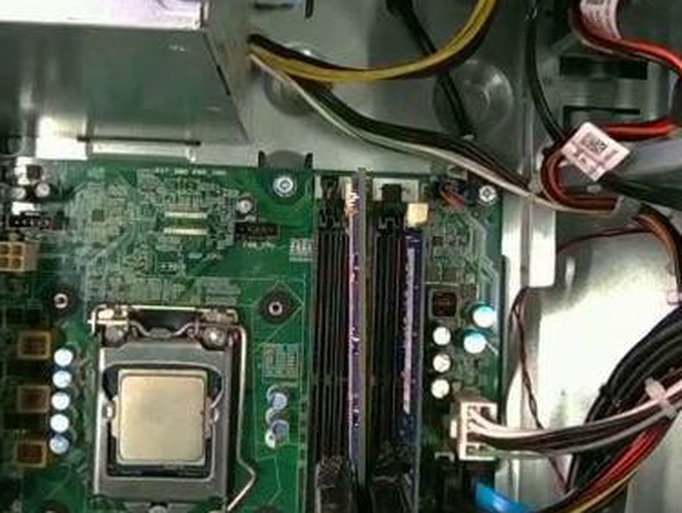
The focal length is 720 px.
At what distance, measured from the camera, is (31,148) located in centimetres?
25.3

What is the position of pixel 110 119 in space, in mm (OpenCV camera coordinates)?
(-69, -41, 211)

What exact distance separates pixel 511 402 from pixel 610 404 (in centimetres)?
5.4

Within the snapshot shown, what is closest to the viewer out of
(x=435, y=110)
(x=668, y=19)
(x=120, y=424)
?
(x=668, y=19)

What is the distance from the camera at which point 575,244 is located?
27.9cm

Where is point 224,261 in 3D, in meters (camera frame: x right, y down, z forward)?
(-0.041, 0.001, 0.255)

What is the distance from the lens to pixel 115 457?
9.81 inches

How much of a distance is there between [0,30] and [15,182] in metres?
0.144

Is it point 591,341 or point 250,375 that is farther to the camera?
point 591,341

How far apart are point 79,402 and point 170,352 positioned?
0.121ft

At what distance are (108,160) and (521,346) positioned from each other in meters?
0.164

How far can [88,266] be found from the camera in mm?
251

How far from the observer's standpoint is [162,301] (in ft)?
0.832

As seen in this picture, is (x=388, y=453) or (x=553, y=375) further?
(x=553, y=375)

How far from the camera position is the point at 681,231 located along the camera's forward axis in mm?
243

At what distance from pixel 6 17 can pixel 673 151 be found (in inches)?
5.76

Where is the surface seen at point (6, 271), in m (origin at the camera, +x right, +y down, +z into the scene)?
(-0.117, 0.005, 0.248)

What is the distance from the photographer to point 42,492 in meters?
0.252

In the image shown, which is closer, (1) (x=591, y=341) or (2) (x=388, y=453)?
(2) (x=388, y=453)

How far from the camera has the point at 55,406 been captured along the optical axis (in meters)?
0.244

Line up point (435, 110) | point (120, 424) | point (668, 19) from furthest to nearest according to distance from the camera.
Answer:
1. point (435, 110)
2. point (120, 424)
3. point (668, 19)

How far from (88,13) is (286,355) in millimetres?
165

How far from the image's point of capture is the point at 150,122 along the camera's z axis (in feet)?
0.711
